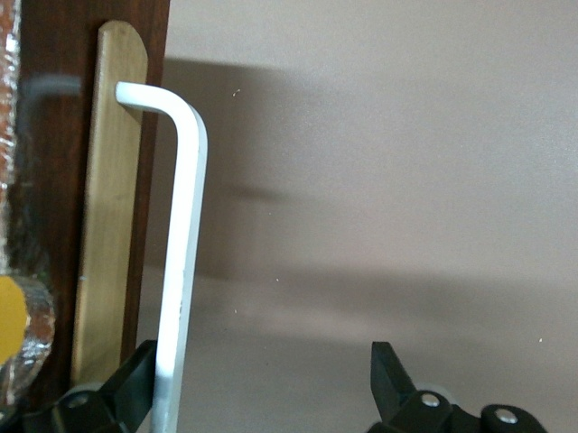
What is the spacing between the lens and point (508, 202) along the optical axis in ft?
0.855

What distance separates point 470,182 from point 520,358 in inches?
5.66

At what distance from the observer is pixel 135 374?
0.123 meters

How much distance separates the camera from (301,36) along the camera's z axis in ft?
0.861

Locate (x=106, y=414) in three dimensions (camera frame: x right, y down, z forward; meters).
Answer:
(-0.053, 0.056, 0.100)

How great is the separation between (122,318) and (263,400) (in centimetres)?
19.1

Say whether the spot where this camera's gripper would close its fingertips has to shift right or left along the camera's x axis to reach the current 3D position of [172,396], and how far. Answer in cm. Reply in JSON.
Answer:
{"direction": "left", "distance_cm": 3.6}

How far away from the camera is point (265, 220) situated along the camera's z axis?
0.278 metres

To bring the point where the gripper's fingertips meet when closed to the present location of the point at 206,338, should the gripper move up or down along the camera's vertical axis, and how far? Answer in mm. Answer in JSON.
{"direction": "down", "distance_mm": 37}

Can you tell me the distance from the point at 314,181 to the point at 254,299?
107 millimetres

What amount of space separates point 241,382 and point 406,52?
0.960 ft

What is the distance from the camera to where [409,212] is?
0.879ft

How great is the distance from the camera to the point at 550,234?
26.0 centimetres

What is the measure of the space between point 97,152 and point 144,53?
4.7 centimetres

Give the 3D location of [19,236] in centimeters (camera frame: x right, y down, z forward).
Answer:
(-7.7, 0.5, 9.8)

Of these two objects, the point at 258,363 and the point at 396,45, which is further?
the point at 258,363

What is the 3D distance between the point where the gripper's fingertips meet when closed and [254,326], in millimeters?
127

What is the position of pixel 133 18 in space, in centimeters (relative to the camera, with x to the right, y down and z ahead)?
(-6.1, -7.7, 13.3)

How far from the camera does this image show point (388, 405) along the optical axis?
121mm

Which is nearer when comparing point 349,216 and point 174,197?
point 174,197

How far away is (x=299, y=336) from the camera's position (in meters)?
0.285

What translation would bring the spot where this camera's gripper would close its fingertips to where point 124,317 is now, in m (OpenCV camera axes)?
(-0.060, -0.022, -0.018)

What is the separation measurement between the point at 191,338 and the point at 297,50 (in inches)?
9.71

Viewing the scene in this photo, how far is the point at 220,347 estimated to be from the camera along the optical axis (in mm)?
291
